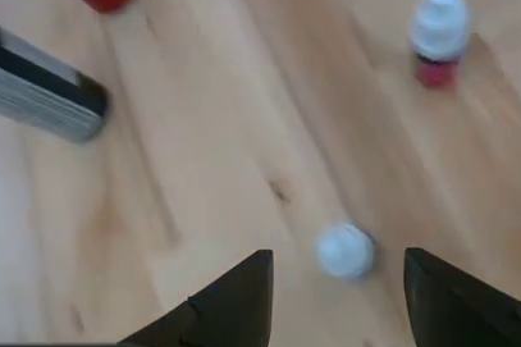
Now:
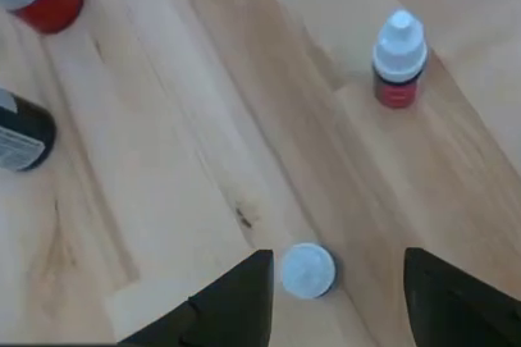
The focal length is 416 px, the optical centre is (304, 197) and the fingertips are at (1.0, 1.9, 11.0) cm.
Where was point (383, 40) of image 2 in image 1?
[422, 16]
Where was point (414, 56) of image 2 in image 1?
[454, 34]
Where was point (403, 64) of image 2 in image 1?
[443, 42]
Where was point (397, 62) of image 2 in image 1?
[437, 40]
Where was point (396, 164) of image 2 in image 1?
[433, 145]
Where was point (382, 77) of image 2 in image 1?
[421, 55]
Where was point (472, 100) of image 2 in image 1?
[515, 82]
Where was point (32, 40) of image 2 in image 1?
[93, 20]
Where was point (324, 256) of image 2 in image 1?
[359, 235]
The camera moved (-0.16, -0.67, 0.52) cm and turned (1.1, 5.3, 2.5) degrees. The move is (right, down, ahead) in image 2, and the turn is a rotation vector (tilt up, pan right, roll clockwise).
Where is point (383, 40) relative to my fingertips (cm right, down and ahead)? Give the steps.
Match in image 1: (422, 16)
Lens distortion: small
Without the rotation = (422, 16) rotated by (-1.1, -5.3, -2.5) degrees = (373, 25)
Shift in y = 25 - 40 = -15 px
Pixels from centre = 25 - 197 = -172 px
Depth = (focal length * move down - pixels from centre * move ahead) / shift = (416 * (-0.67) - (-172) * 0.52) / (-15) = (-278.72 - (-89.44)) / (-15) = -189.28 / (-15) = 12.6 cm
Right of the camera = (x - centre x) * depth / focal length = (383 - 304) * 12.6 / 416 = 2.4 cm
Down from the camera = (y - centre y) * depth / focal length = (40 - 197) * 12.6 / 416 = -4.8 cm
Offset = (right, down, depth) - fingertips = (2.4, -4.8, 12.6) - (1.0, 1.9, 11.0) = (1.4, -6.7, 1.6) cm
Between the fingers? no
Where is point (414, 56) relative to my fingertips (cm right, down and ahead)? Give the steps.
Match in image 1: (454, 34)
Lens distortion: small
Without the rotation = (454, 34) rotated by (-1.1, -5.3, -2.5) degrees = (404, 42)
Shift in y = 42 - 56 = -14 px
Pixels from centre = 42 - 197 = -155 px
Depth = (focal length * move down - pixels from centre * move ahead) / shift = (416 * (-0.67) - (-155) * 0.52) / (-14) = (-278.72 - (-80.6)) / (-14) = -198.12 / (-14) = 14.2 cm
Right of the camera = (x - centre x) * depth / focal length = (414 - 304) * 14.2 / 416 = 3.8 cm
Down from the camera = (y - centre y) * depth / focal length = (56 - 197) * 14.2 / 416 = -4.8 cm
Offset = (right, down, depth) - fingertips = (3.8, -4.8, 14.2) - (1.0, 1.9, 11.0) = (2.8, -6.7, 3.2) cm
Between the fingers? no
